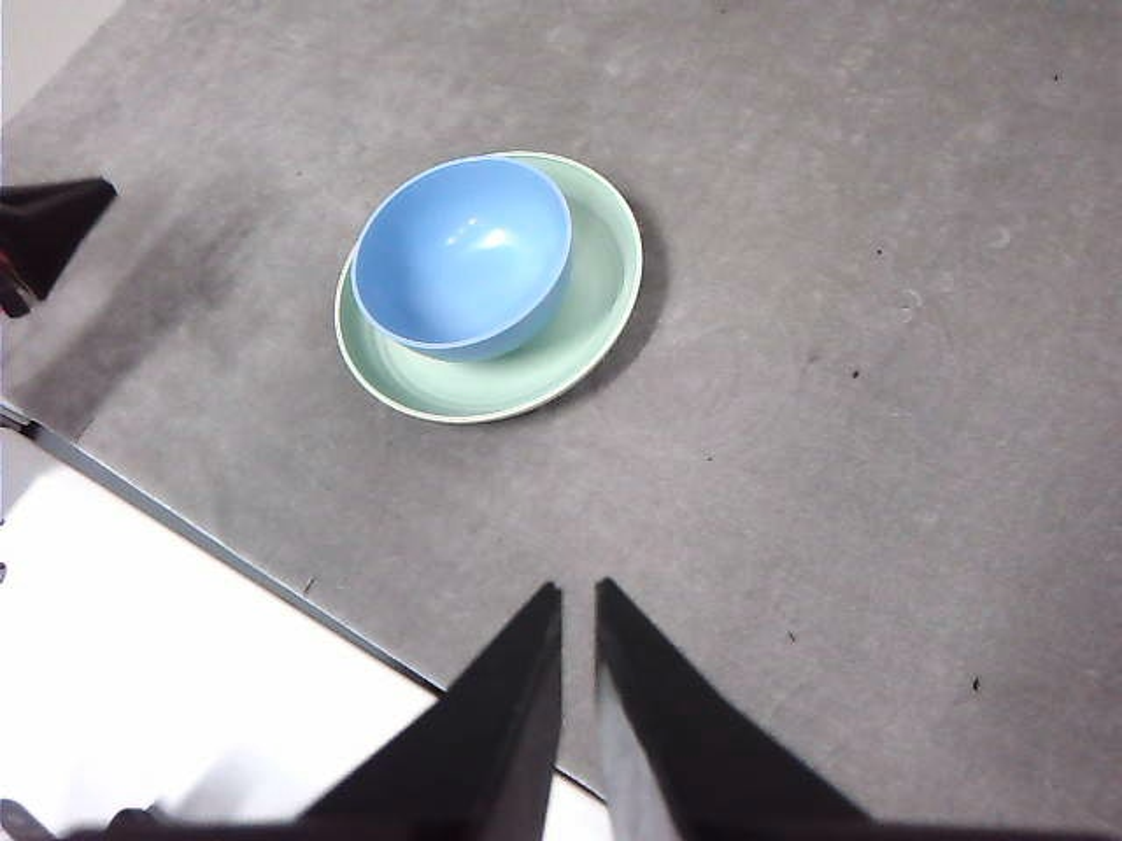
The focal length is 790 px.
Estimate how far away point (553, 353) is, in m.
0.474
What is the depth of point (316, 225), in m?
0.579
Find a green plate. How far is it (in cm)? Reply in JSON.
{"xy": [423, 386], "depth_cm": 49.7}
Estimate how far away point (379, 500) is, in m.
0.470
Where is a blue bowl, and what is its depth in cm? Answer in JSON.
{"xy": [461, 261], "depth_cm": 51.5}
